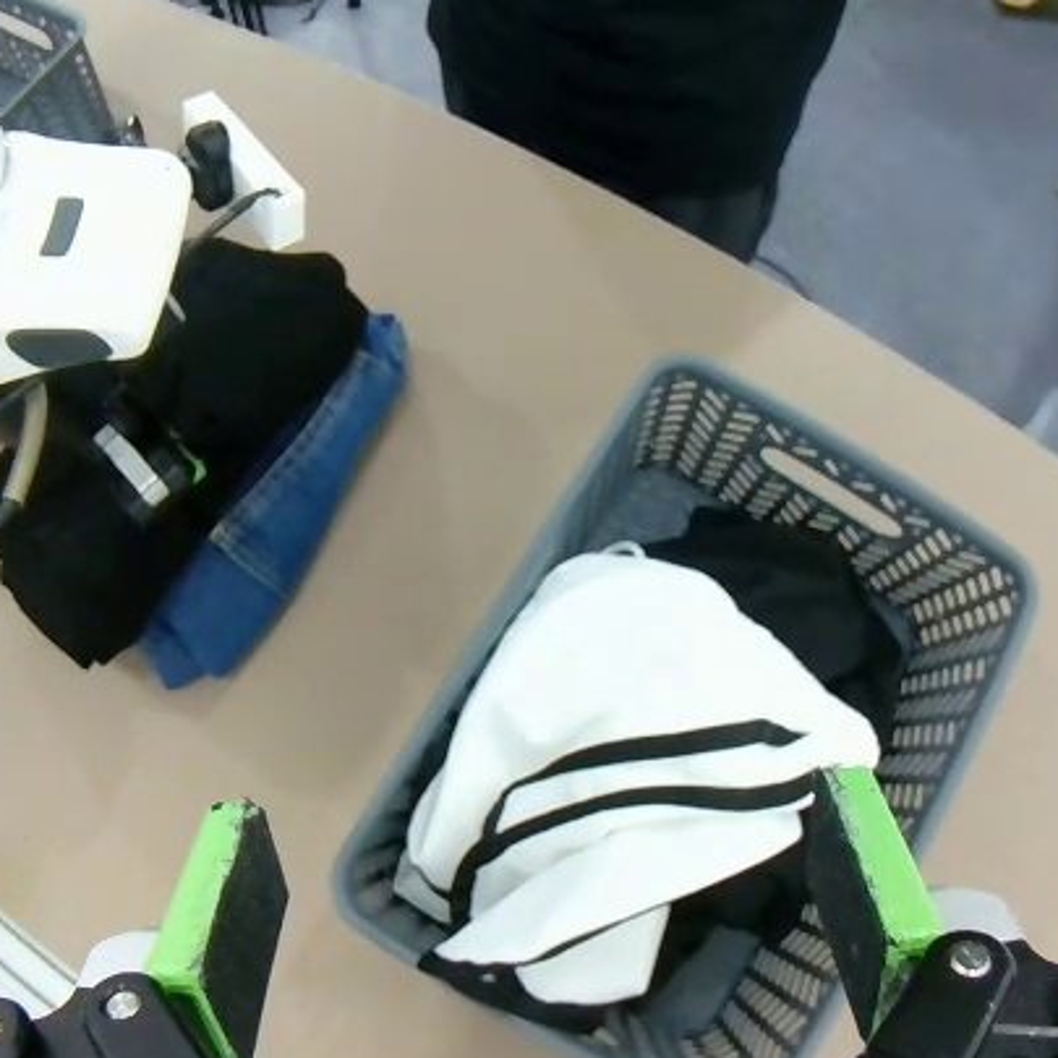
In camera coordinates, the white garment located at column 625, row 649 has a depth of three hundred ninety-eight millimetres.
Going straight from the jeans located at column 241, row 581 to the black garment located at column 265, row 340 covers one hundred twenty-five millimetres.
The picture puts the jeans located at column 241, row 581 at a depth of four hundred seventy-five millimetres.
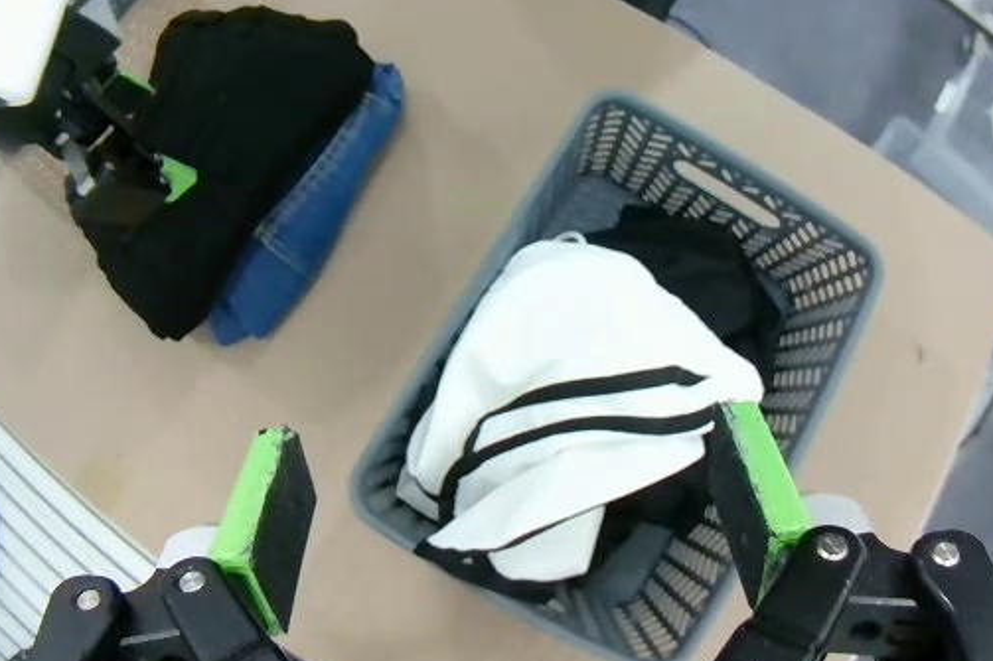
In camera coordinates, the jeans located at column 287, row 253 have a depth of four hundred seventy-six millimetres.
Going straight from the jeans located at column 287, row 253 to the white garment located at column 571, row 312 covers two hundred ten millimetres.
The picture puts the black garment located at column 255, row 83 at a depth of four hundred forty-five millimetres.
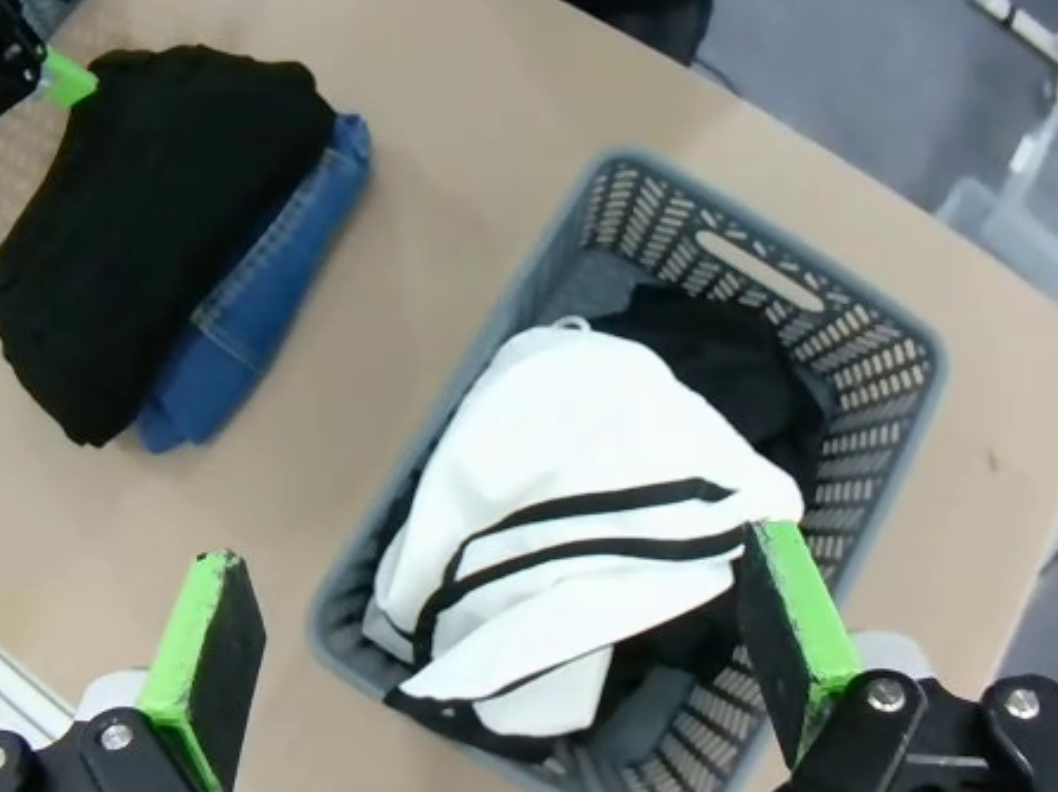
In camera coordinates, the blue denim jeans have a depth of four hundred seventy-seven millimetres.
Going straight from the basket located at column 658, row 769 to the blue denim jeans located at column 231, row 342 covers three hundred fifty-two millimetres.
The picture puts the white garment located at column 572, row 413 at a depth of three hundred ninety-eight millimetres.
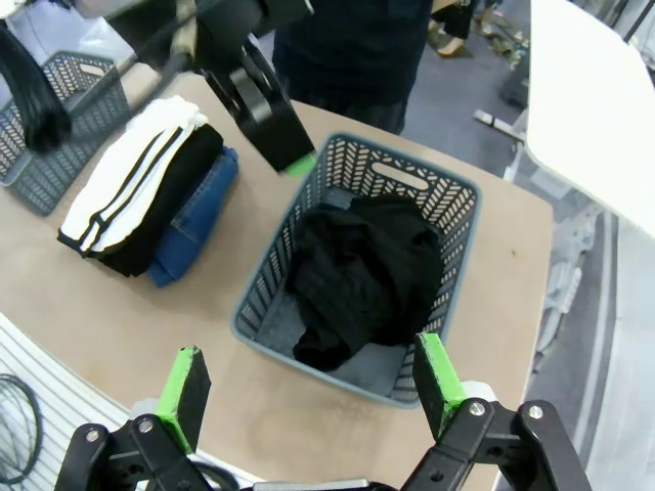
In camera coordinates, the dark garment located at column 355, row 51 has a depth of six hundred forty-five millimetres.
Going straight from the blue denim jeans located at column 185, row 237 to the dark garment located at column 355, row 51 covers four hundred seventy-two millimetres.
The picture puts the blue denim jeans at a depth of four hundred eighty-eight millimetres.
